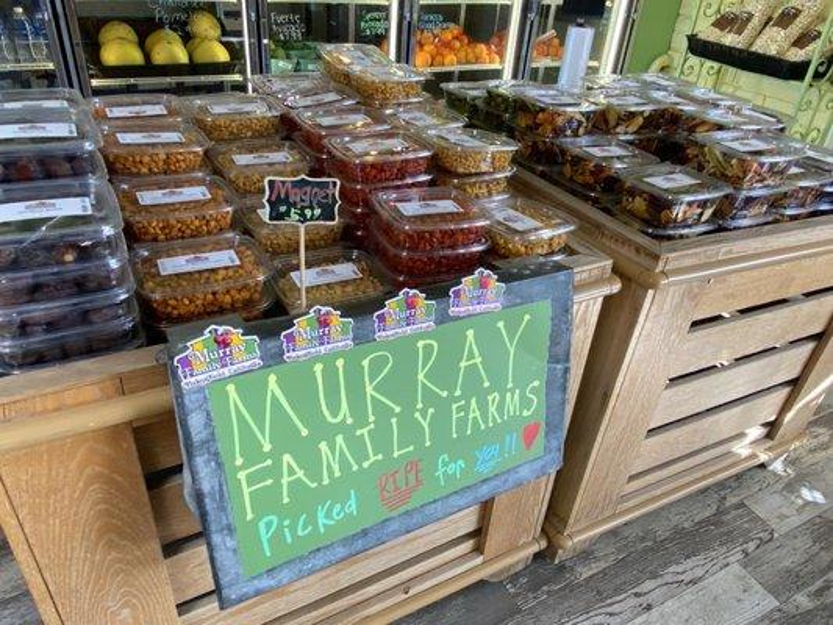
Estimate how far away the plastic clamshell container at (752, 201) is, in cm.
138.7
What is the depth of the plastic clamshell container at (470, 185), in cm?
132.7
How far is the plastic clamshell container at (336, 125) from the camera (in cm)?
140.2
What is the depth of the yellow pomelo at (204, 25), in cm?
272.6
